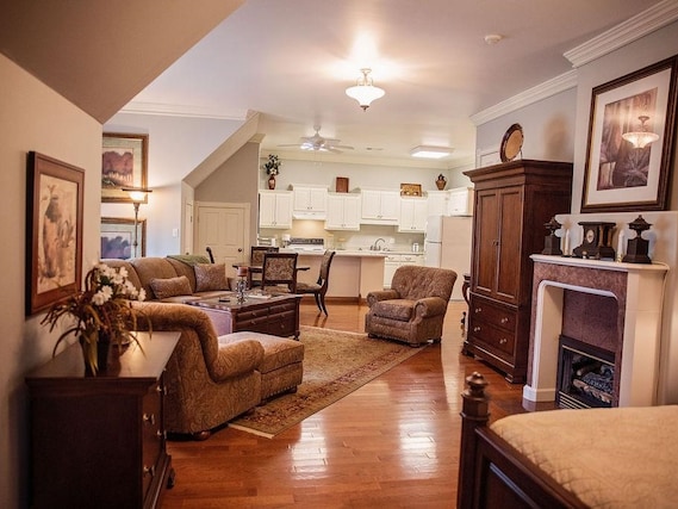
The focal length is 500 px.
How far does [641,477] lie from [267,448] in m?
2.20

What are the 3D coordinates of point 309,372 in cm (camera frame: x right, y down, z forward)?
(-28, 112, 476)

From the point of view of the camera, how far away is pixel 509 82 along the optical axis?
16.8 ft

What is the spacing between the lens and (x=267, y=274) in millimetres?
6701

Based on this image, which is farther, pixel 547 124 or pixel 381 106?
pixel 381 106

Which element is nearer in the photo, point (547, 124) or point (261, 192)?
point (547, 124)

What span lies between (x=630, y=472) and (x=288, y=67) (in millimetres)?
4385

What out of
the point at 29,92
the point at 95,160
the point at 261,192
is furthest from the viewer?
the point at 261,192

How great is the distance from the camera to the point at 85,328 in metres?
1.93

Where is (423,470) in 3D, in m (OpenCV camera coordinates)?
(0.49, 1.25, 2.91)

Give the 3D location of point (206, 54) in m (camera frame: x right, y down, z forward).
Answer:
(-1.19, -1.80, 4.51)

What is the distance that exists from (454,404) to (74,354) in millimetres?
2909

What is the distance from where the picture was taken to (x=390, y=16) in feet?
11.8

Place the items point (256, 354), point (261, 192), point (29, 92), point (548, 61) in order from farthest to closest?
point (261, 192)
point (548, 61)
point (256, 354)
point (29, 92)

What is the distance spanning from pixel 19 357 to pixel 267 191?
8383mm

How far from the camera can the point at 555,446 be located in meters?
1.62

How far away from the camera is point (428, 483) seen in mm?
2755

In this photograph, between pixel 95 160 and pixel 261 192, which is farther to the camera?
pixel 261 192

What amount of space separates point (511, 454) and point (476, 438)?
0.89 ft

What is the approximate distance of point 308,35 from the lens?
4.01 metres

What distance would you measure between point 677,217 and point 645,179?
0.47m

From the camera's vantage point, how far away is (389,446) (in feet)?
10.6

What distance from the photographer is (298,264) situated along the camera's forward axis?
902 centimetres
